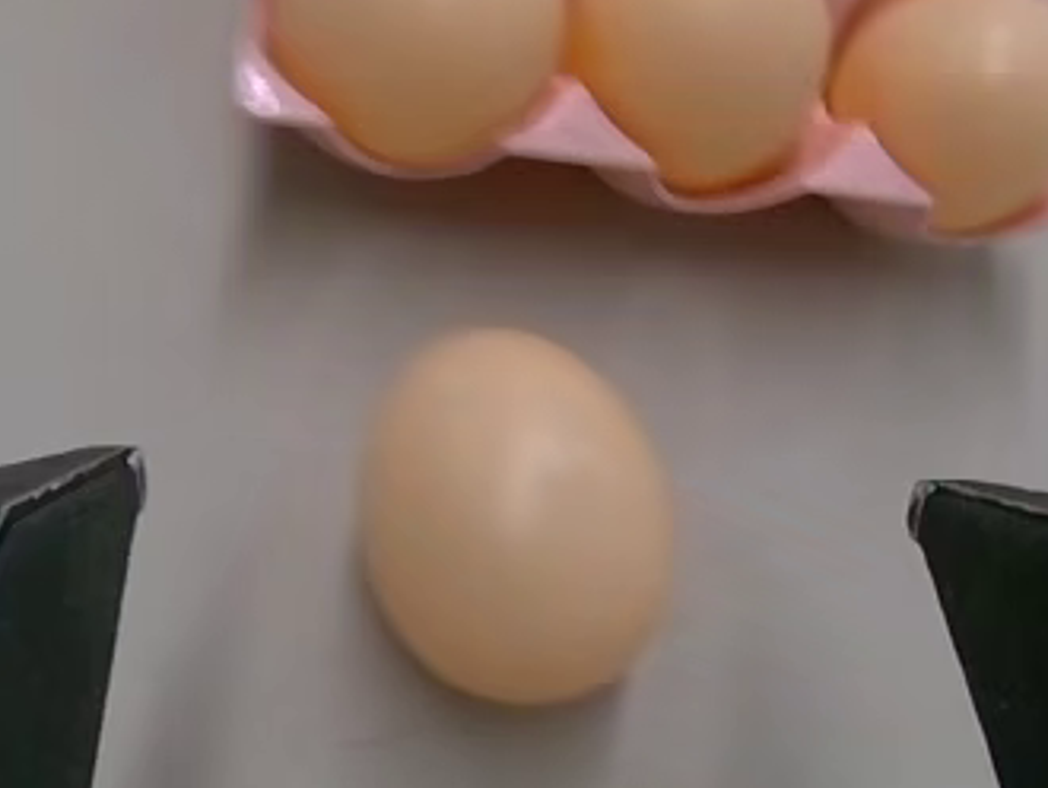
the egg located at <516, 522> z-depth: 14.3 cm
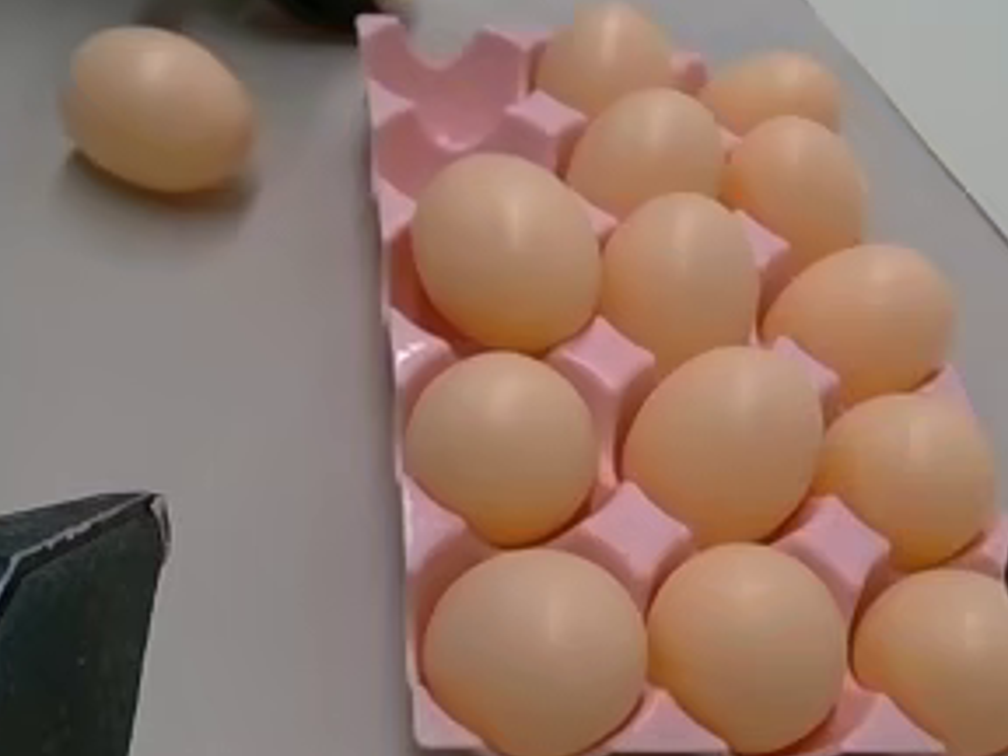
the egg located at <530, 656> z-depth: 24.3 cm
